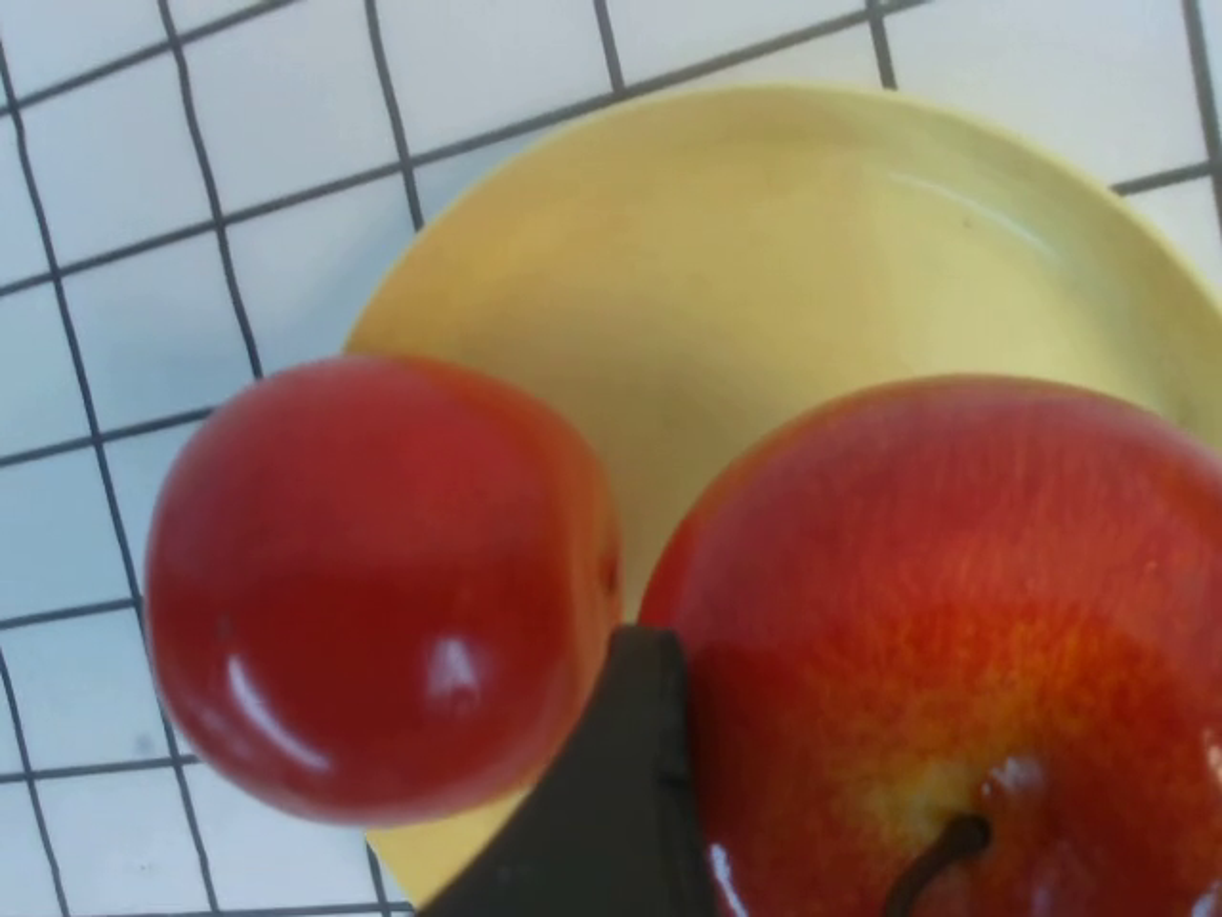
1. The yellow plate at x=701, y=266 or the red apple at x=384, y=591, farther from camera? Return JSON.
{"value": "yellow plate"}
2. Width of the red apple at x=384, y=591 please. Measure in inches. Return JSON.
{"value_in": 2.9}
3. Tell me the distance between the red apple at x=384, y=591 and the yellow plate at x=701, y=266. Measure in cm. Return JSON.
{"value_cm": 9.3}
